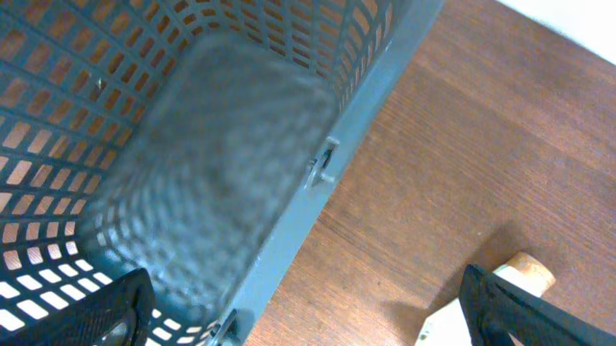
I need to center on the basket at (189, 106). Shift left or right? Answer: left
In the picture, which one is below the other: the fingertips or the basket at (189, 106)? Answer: the fingertips
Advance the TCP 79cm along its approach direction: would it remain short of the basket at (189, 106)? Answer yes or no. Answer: no
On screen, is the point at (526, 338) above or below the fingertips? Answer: below
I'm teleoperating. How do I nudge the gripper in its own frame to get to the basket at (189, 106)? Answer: left 16.5cm; down 3.2cm; forward 35.1cm
